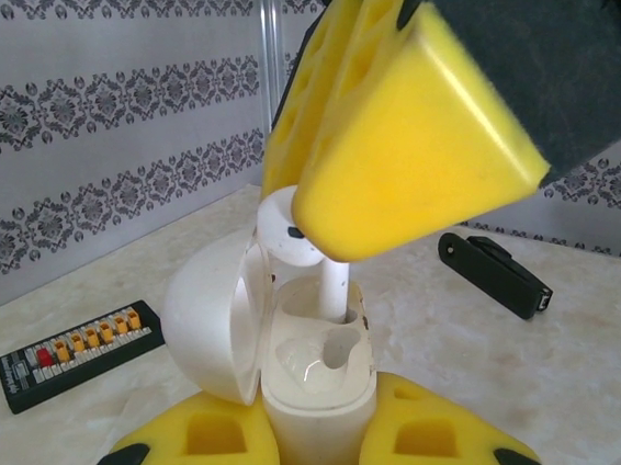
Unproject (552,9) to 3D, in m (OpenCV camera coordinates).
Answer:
(0.036, -0.034, 0.064)

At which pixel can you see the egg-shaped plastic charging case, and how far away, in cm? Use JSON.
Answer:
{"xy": [313, 387], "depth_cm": 7.0}

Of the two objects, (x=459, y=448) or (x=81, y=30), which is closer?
(x=459, y=448)

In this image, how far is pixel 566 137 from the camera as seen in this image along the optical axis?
0.067 m

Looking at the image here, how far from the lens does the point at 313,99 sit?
9.6 cm

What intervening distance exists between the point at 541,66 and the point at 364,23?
32mm

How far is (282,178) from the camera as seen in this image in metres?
0.092

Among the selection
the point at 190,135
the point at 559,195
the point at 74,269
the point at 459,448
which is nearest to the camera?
the point at 459,448

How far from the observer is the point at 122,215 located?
63.2 cm

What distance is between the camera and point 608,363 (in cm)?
39.0

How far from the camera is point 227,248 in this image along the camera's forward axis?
0.265 ft

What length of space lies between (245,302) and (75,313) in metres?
0.499

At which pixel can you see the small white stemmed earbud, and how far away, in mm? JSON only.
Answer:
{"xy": [282, 226], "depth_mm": 81}

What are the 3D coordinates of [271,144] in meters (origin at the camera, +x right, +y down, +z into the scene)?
(-0.010, -0.022, 0.110)

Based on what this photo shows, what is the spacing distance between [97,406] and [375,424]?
14.94 inches

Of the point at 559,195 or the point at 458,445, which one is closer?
the point at 458,445

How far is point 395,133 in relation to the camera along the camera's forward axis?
0.063 meters

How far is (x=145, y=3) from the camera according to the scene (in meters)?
0.598

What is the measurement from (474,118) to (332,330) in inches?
1.76
